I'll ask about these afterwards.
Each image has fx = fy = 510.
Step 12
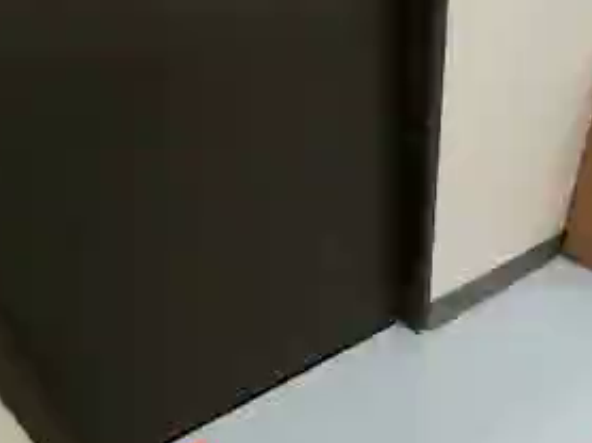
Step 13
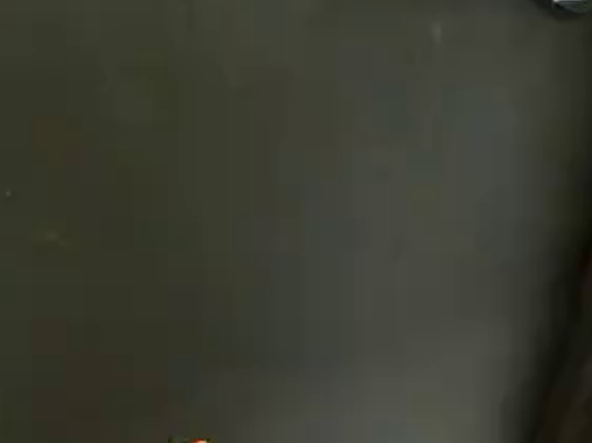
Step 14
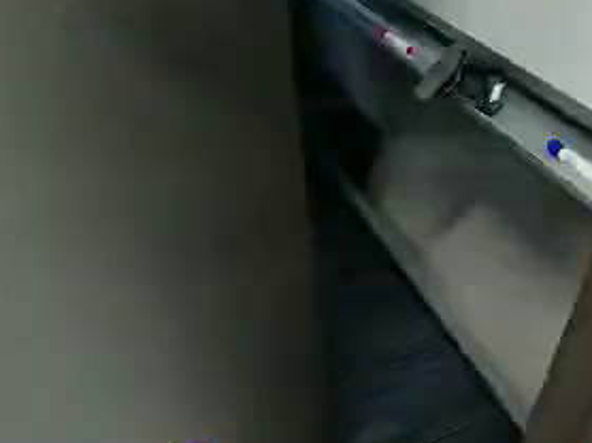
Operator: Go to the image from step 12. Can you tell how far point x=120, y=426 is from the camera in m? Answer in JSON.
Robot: {"estimate_m": 1.058}
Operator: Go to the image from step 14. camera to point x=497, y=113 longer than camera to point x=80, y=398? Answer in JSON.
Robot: {"estimate": true}
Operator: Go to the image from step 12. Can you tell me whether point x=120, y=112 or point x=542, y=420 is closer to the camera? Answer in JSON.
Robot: {"estimate": "point x=120, y=112"}
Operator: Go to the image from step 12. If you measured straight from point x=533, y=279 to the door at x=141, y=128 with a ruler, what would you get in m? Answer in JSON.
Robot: {"estimate_m": 1.228}
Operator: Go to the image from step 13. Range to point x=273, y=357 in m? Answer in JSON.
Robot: {"estimate_m": 0.302}
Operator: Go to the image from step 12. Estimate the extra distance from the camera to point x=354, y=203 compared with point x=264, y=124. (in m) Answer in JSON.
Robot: {"estimate_m": 0.166}
